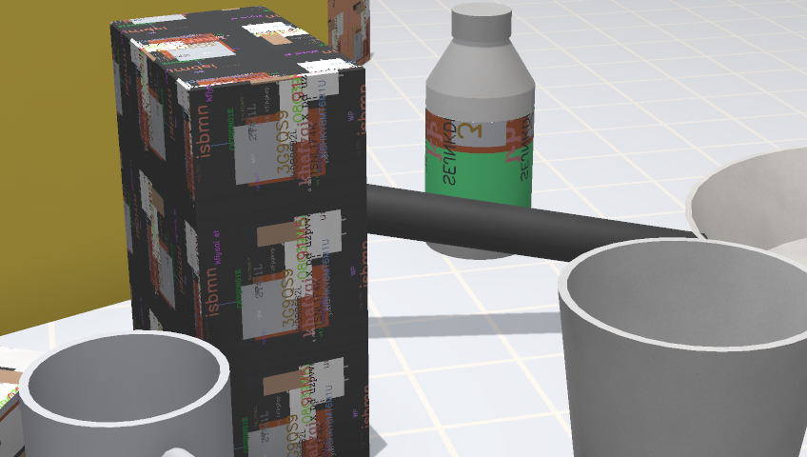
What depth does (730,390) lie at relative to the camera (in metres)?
0.43

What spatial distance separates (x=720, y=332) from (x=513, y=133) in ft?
0.81

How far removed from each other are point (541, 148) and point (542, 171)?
4.4 centimetres

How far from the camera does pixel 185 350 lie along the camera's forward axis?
0.48 meters

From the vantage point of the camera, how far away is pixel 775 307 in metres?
0.49

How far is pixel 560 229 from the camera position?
0.65 metres

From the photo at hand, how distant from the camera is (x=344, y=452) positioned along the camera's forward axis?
1.838 feet

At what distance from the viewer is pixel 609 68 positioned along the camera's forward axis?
108.6 cm

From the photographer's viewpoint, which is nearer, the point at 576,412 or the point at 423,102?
the point at 576,412

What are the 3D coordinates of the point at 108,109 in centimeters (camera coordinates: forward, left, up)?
(66.8, 13.5, 5.4)

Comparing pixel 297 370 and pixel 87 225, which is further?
pixel 87 225

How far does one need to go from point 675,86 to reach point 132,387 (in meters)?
0.64

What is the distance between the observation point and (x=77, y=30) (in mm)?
647

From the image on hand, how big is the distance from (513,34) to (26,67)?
1.978 feet

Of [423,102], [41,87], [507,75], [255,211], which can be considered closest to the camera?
[255,211]

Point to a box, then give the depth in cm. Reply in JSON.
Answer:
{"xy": [251, 216], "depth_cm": 50.9}

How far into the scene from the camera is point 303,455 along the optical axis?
55.3 cm

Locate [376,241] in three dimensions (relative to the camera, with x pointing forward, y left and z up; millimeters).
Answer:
(774, 14, -7)
